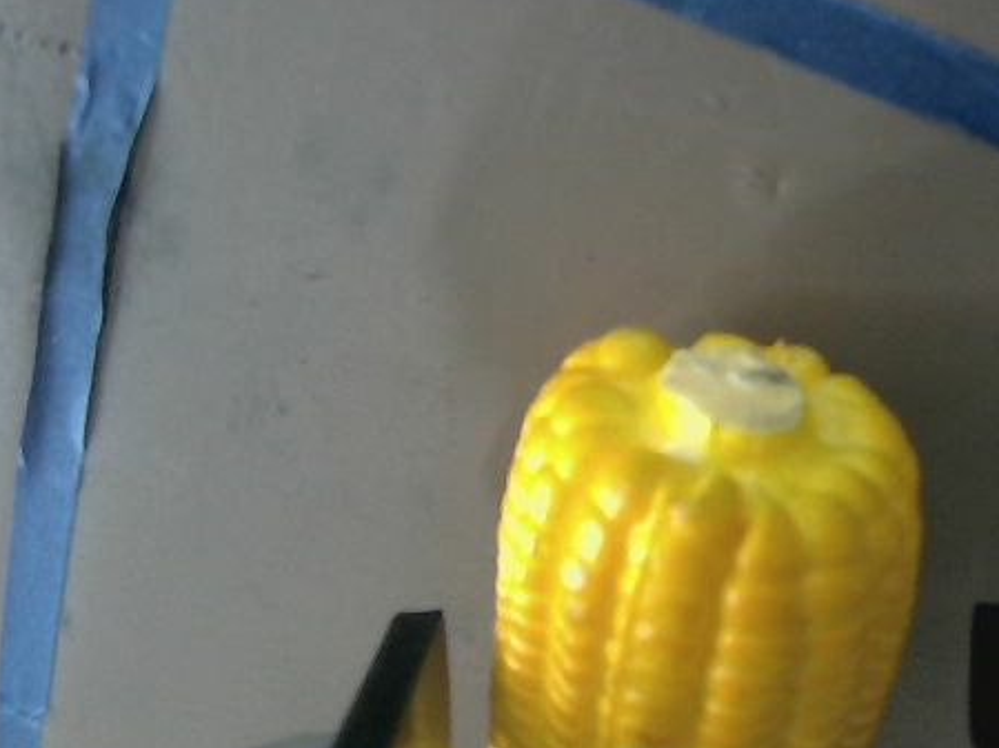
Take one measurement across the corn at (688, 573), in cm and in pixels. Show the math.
Actual span: about 4.8 cm
Edge pixels: (497, 565), (914, 584)
Apparent span = sqrt((914 - 497)^2 + (584 - 565)^2) = 417 px
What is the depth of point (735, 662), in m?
0.107
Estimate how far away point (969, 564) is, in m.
0.157
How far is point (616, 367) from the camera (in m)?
0.122
